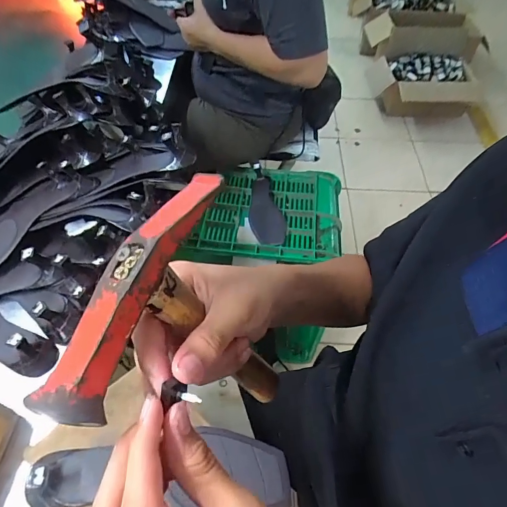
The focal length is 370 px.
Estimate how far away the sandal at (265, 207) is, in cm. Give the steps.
Edges: (253, 165), (284, 242)
Physical span ≈ 20.4 cm
Apparent span = √((284 - 253)² + (242 - 165)²) = 83 px
Depth = focal length × physical span / apparent span = 370 × 20.4 / 83 = 90.9 cm
